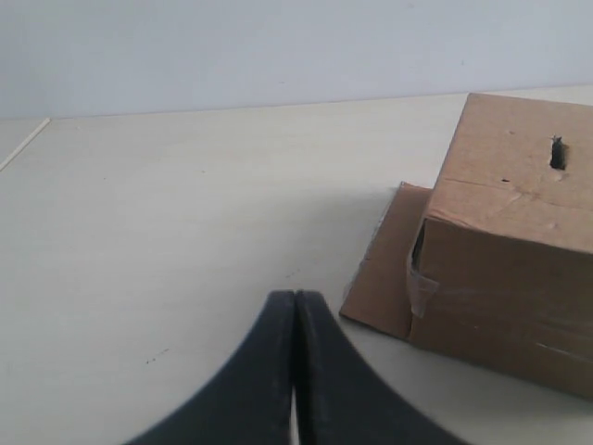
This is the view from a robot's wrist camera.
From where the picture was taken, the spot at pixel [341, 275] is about 38 cm away.
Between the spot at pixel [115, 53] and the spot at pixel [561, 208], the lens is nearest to the spot at pixel [561, 208].
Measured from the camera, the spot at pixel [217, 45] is 63 cm away.
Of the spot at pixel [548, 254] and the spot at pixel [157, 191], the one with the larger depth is the spot at pixel [157, 191].
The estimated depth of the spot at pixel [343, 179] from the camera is 50 cm.
